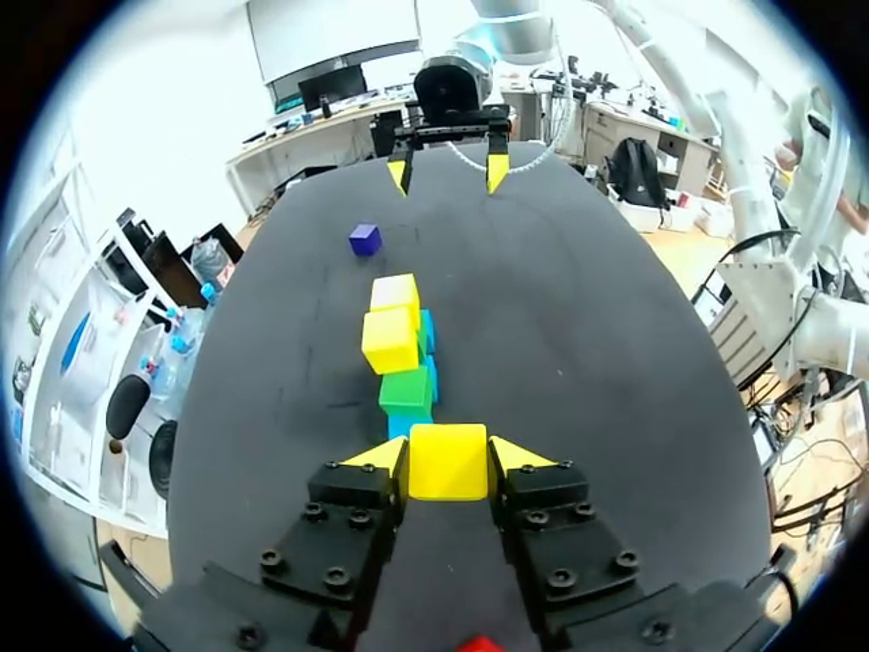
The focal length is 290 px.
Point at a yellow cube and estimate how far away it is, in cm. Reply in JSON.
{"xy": [390, 349], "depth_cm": 17.2}
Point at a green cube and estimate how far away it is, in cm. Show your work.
Position in the image: (405, 390)
Opposite edges: (405, 371), (405, 416)
Size in pixels = 416 - 371 = 45 px
True size ≈ 3.0 cm
Depth = focal length * true size / size in pixels = 290 * 3.0 / 45 = 19.3 cm
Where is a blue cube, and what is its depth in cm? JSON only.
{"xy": [399, 424], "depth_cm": 19.6}
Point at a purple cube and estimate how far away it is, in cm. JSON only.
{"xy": [367, 241], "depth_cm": 34.9}
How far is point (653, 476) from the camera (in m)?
0.173
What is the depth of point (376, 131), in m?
1.876
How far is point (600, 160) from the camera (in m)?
1.519
